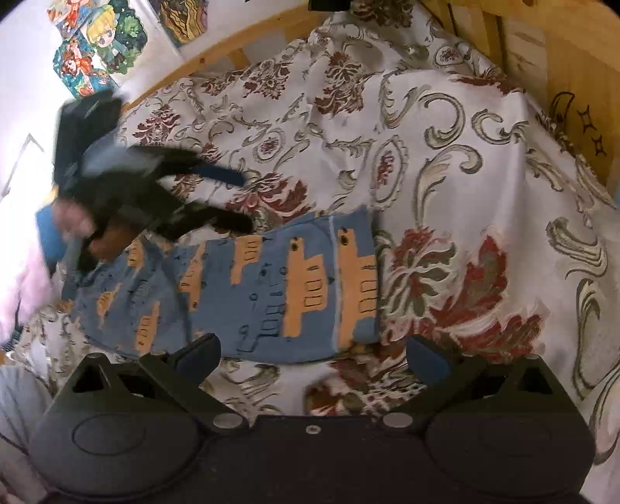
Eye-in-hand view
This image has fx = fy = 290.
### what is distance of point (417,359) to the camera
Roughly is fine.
Roughly 10 cm.

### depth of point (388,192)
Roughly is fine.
Roughly 24 cm.

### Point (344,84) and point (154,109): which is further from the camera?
Point (154,109).

